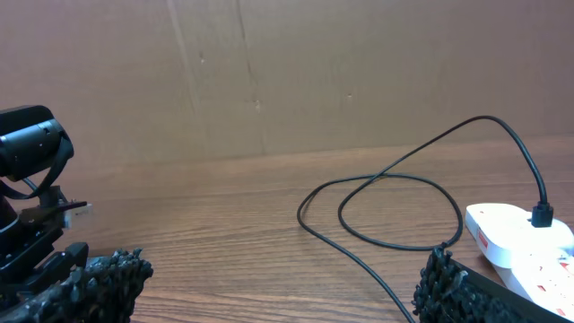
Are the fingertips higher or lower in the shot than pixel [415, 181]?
Lower.

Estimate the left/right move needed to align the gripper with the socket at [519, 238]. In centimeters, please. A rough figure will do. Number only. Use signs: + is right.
21

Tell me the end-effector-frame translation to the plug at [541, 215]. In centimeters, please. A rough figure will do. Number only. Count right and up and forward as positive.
24, -9, 15

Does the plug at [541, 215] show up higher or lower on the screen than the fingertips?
Higher.

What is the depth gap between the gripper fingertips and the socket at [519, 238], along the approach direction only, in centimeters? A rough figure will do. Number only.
14

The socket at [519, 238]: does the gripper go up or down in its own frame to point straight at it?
down

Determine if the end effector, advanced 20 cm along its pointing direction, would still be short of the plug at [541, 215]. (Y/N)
N.

